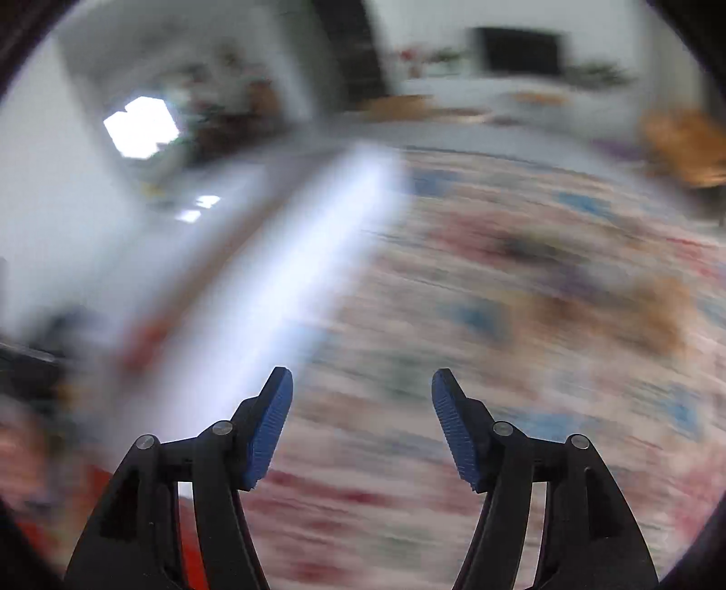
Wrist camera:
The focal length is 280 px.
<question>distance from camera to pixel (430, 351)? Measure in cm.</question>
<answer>From the lens, pixel (430, 351) is about 25.3 centimetres away.</answer>
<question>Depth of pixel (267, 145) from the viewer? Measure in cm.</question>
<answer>The estimated depth of pixel (267, 145) from the camera is 306.3 centimetres.</answer>
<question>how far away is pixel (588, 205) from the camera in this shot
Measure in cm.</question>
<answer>The camera is separated from pixel (588, 205) by 31.6 centimetres.</answer>
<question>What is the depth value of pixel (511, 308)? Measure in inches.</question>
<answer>In this image, the depth of pixel (511, 308) is roughly 10.0 inches.</answer>
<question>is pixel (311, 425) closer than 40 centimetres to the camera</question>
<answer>yes</answer>
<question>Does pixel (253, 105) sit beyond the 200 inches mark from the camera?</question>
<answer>no</answer>
